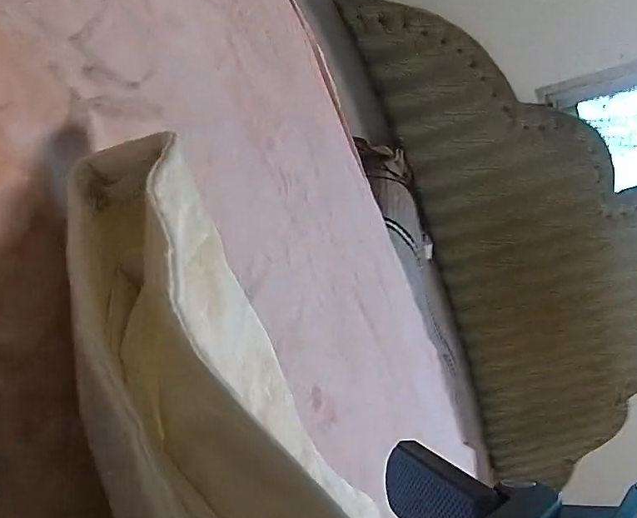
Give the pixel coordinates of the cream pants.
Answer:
[184, 371]

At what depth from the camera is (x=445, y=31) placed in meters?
1.475

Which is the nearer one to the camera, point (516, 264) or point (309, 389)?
point (309, 389)

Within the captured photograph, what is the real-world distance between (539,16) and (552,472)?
5.855 ft

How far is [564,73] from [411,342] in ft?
3.457

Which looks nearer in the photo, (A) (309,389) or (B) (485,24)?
(A) (309,389)

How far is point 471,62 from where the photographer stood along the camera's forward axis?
1511mm

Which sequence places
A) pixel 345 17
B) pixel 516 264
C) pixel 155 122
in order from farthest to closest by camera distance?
pixel 516 264
pixel 345 17
pixel 155 122

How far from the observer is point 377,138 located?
1.649m

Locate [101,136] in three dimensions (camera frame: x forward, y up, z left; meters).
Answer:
(0.246, 0.051, 0.088)

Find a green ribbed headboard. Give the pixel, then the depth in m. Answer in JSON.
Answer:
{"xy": [526, 256], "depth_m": 1.797}

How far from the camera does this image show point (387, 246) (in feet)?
2.866

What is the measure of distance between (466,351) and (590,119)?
840 mm

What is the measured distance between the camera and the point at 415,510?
0.129 m

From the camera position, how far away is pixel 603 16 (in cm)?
145.6

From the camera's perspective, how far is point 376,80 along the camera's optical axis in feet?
5.073

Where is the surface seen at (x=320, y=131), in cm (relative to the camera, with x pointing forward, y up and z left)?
(65.6, 13.3, -0.4)

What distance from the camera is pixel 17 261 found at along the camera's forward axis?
0.179 m

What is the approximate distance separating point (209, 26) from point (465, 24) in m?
1.246
